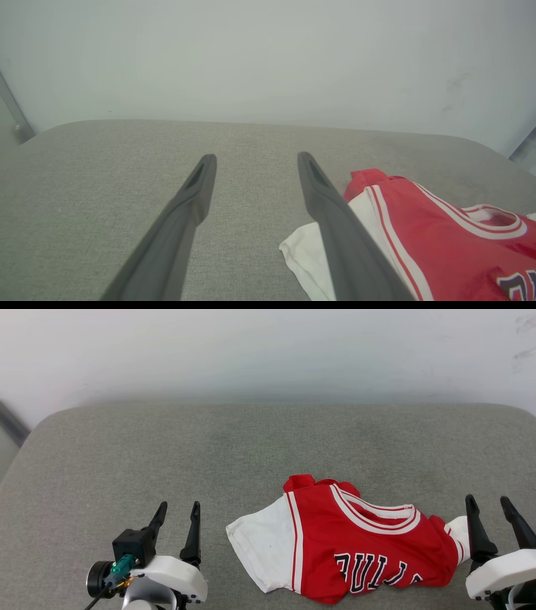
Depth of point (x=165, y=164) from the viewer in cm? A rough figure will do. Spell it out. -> thirty-two centimetres
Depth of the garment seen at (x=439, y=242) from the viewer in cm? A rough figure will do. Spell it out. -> twenty centimetres
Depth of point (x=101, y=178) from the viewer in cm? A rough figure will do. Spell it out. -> twenty-eight centimetres
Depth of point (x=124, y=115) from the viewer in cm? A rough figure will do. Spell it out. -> sixty-two centimetres
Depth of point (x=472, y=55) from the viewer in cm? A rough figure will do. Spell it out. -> sixty-one centimetres
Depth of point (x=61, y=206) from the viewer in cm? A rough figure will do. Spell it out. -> twenty-four centimetres
